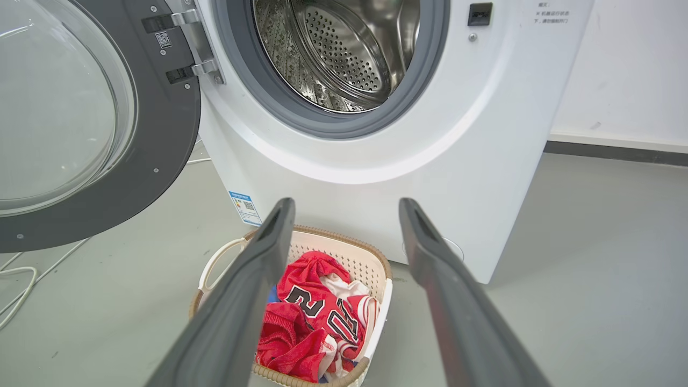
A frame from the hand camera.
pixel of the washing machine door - 162,140
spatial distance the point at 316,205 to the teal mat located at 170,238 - no teal mat in view
